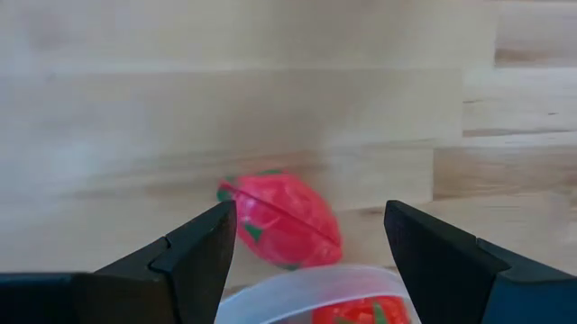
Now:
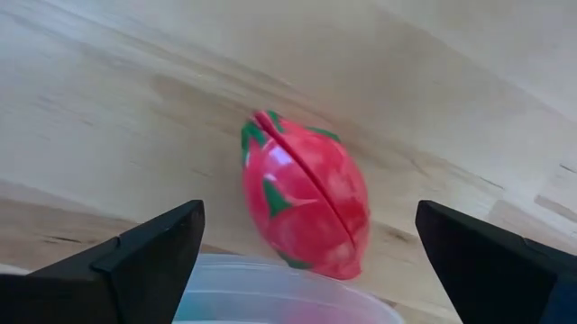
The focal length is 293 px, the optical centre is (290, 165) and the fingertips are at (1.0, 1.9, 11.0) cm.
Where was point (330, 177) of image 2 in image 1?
[286, 200]
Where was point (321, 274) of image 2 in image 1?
[312, 266]
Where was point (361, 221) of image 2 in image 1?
[326, 220]
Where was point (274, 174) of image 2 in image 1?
[248, 214]
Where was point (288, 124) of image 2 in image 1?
[243, 178]
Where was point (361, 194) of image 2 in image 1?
[315, 200]
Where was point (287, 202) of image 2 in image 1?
[263, 228]
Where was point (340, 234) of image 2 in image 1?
[314, 234]
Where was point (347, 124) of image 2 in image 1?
[289, 154]
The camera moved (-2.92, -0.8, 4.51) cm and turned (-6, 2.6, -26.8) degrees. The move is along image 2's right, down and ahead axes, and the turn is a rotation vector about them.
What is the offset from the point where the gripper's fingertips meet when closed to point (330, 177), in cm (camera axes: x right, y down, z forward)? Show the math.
Match in image 1: (286, 200)
Lens distortion: small
With the camera's turn undone = (286, 200) rotated by (6, -2.6, 26.8) degrees = (265, 162)
Shift in x = 265 - 330 = -65 px
Pixels from centre = 265 - 290 = -25 px
Depth = (focal length * move right - pixels from centre * move ahead) / shift = (293 * (-2.92) - (-25) * 4.51) / (-65) = (-855.56 - (-112.75)) / (-65) = -742.81 / (-65) = 11.4 cm
Right of the camera = (x - centre x) * depth / focal length = (330 - 290) * 11.4 / 293 = 1.6 cm
Down from the camera = (y - centre y) * depth / focal length = (177 - 165) * 11.4 / 293 = 0.5 cm
From the fingertips = (right, down, depth) - fingertips = (1.6, 0.5, 11.4) - (1.0, 1.9, 11.0) = (0.6, -1.4, 0.4) cm
Between the fingers? maybe
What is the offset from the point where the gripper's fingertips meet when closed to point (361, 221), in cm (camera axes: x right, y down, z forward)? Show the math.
Match in image 1: (326, 220)
Lens distortion: small
With the camera's turn undone = (326, 220) rotated by (6, -2.6, 26.8) degrees = (291, 197)
Shift in x = 291 - 361 = -70 px
Pixels from centre = 291 - 290 = 1 px
Depth = (focal length * move right - pixels from centre * move ahead) / shift = (293 * (-2.92) - 1 * 4.51) / (-70) = (-855.56 - 4.51) / (-70) = -860.07 / (-70) = 12.3 cm
Right of the camera = (x - centre x) * depth / focal length = (361 - 290) * 12.3 / 293 = 3.0 cm
Down from the camera = (y - centre y) * depth / focal length = (221 - 165) * 12.3 / 293 = 2.4 cm
From the fingertips = (right, down, depth) - fingertips = (3.0, 2.4, 12.3) - (1.0, 1.9, 11.0) = (2.0, 0.5, 1.3) cm
Between the fingers? maybe
